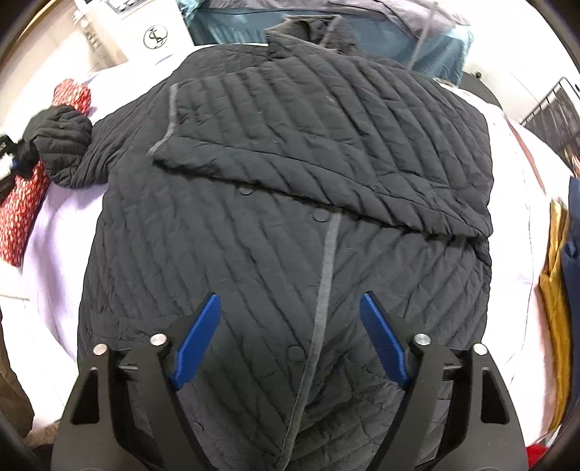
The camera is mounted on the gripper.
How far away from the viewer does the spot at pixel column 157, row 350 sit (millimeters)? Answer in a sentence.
Relative to the camera, the spot at pixel column 157, row 350 sits at a depth of 64 millimeters.
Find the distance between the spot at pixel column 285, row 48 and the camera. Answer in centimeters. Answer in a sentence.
The spot at pixel column 285, row 48 appears at a camera distance of 21.4 centimeters.
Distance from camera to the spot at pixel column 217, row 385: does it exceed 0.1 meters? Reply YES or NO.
YES.
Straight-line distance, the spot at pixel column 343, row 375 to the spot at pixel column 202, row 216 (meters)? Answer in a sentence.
Between the spot at pixel column 343, row 375 and the spot at pixel column 202, row 216, the distance is 0.204 meters.
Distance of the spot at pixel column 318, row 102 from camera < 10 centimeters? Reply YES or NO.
NO.
